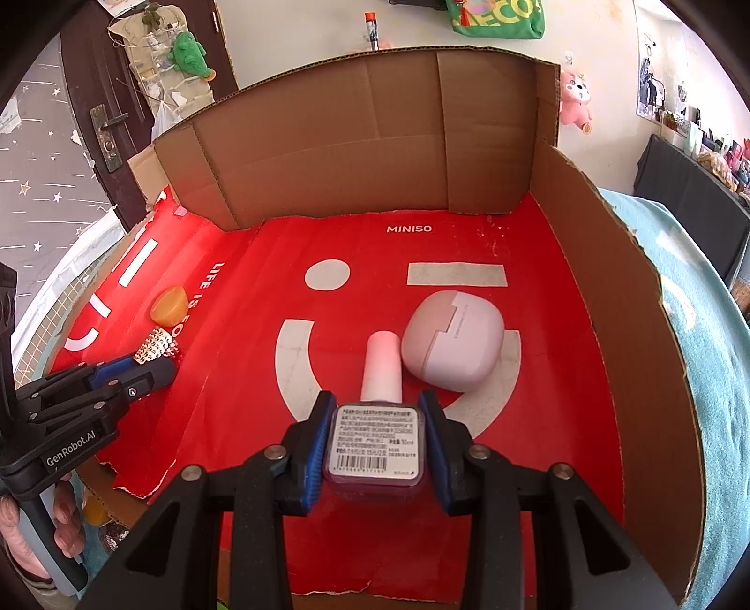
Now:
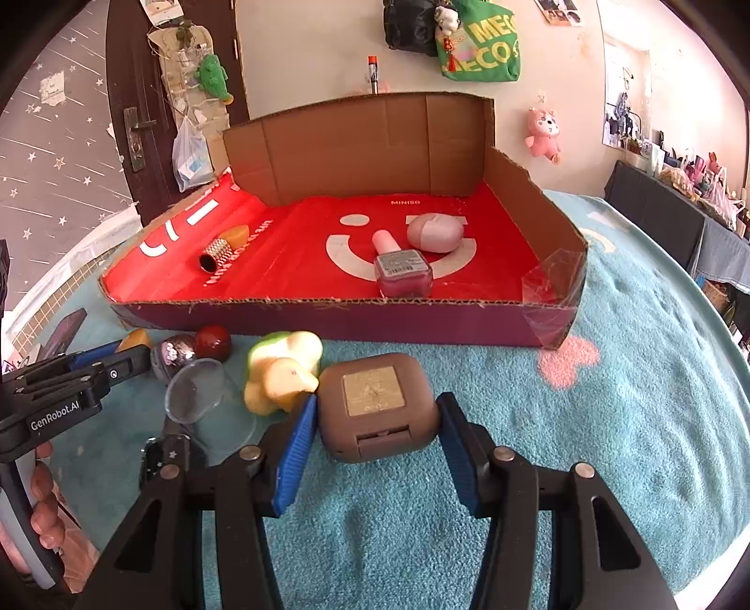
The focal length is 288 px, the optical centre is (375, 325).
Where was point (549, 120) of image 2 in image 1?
[579, 84]
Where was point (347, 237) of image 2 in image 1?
[309, 329]
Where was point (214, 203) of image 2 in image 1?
[153, 244]
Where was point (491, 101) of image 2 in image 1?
[553, 67]
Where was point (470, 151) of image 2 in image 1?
[513, 146]
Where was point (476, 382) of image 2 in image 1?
out of view
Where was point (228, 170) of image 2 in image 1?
[162, 195]
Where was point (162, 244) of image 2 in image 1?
[91, 328]
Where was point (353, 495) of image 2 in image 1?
out of view
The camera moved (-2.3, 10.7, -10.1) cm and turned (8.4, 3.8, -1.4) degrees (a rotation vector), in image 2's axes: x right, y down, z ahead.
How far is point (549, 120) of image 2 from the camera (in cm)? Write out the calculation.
Match in image 1: (579, 84)
Lens distortion: too large to triangulate
Depth ≈ 78.9 cm
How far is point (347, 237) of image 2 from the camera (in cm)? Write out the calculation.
Match in image 1: (309, 329)
Lens distortion: small
Without the rotation = (309, 329) rotated by (-8.4, -3.8, 1.4) degrees = (287, 370)
Shift in y = 370 - 237 = 133 px
Pixels from centre = 370 - 325 = 45 px
Depth = (focal length · move down - pixels from centre · move ahead) / shift = (288 · 10.7 - 45 · (-10.1)) / 133 = (3081.6 - (-454.5)) / 133 = 3536.1 / 133 = 26.6 cm
